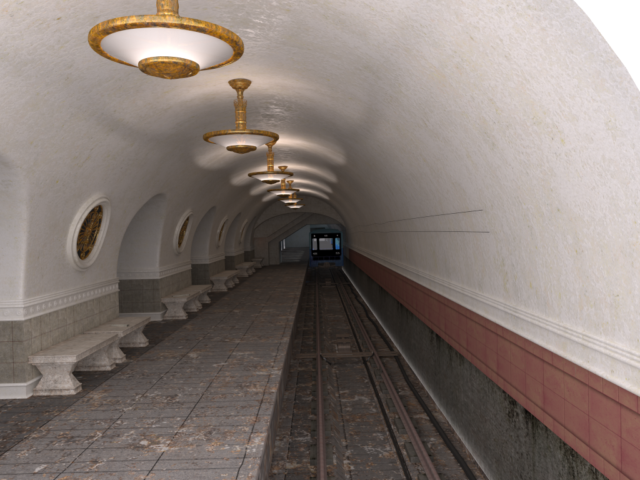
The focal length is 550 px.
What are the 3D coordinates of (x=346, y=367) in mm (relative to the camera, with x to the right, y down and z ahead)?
(606, 2918, 12654)

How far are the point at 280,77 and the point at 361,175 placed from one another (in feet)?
18.2

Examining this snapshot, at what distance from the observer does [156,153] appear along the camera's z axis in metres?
9.37

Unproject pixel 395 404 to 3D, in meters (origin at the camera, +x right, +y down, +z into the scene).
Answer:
(1.25, 2.73, 9.23)

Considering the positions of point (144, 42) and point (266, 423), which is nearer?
point (144, 42)

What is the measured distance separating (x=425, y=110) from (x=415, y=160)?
6.09 feet

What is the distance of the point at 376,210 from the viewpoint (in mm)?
14350

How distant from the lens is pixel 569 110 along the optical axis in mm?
3234

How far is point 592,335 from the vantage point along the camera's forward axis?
12.5 feet

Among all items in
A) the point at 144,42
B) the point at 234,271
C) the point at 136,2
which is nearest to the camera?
the point at 144,42

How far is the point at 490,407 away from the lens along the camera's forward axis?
6.56 m

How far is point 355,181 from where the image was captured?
14.0 m

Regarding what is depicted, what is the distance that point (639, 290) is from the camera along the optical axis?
126 inches

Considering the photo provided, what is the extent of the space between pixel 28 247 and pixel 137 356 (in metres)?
2.94

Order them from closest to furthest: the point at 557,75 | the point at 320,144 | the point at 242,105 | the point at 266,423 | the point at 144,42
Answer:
the point at 557,75
the point at 144,42
the point at 266,423
the point at 242,105
the point at 320,144

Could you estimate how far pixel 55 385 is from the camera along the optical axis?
277 inches

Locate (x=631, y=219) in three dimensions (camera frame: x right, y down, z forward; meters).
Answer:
(1.75, -0.11, 3.12)

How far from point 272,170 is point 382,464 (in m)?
6.86

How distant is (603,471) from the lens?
3765mm

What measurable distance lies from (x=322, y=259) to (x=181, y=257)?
67.7 ft

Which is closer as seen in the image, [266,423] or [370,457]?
[266,423]

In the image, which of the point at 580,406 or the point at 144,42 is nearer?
the point at 144,42

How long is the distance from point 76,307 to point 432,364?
6.00m
